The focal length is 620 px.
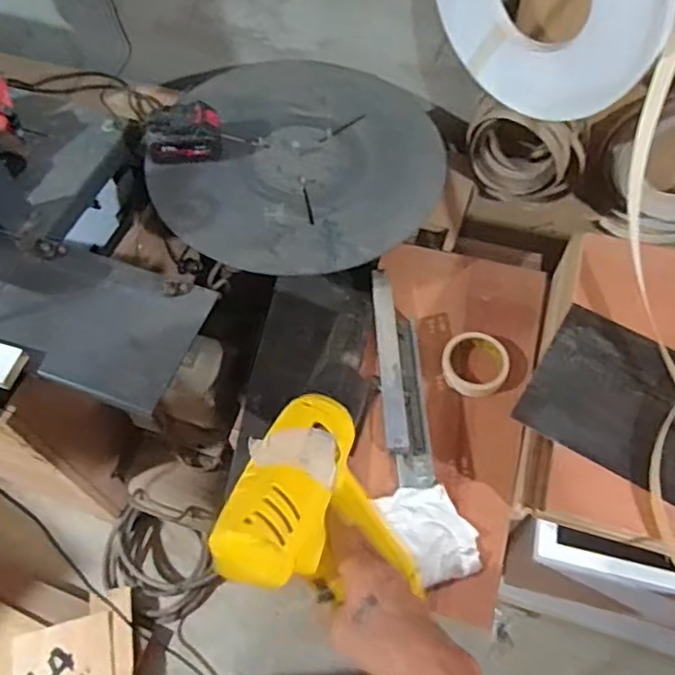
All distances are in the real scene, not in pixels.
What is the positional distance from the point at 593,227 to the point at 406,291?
0.486 meters

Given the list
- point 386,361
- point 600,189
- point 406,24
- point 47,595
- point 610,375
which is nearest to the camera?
point 610,375

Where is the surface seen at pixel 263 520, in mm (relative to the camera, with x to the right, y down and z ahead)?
(-57, 141, 479)

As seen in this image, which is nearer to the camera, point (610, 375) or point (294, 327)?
point (610, 375)

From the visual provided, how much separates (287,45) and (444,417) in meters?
0.742

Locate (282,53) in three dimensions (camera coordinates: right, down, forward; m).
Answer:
(-0.101, -0.524, 1.150)

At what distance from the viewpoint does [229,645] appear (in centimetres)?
132.4

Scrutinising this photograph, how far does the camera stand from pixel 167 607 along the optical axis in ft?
4.364

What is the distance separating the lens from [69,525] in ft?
4.487

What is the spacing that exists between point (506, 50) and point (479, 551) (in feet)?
2.341

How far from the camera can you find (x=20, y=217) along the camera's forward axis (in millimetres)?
980

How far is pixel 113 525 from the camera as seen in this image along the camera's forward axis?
1.392 m

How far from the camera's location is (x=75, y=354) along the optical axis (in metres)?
0.847

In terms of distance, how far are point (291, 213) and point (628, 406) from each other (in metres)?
0.540

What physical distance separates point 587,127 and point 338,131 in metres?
0.419

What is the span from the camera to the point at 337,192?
976 mm

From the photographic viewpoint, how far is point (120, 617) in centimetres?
129.5

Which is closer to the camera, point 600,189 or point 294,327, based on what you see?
point 294,327

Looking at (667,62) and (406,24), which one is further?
(406,24)

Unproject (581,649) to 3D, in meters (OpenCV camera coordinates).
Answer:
(0.515, 0.658, 1.313)

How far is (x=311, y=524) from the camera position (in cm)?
50.8

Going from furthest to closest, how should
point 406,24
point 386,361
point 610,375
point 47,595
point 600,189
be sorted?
point 47,595
point 600,189
point 406,24
point 386,361
point 610,375

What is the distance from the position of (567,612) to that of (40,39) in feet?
5.352
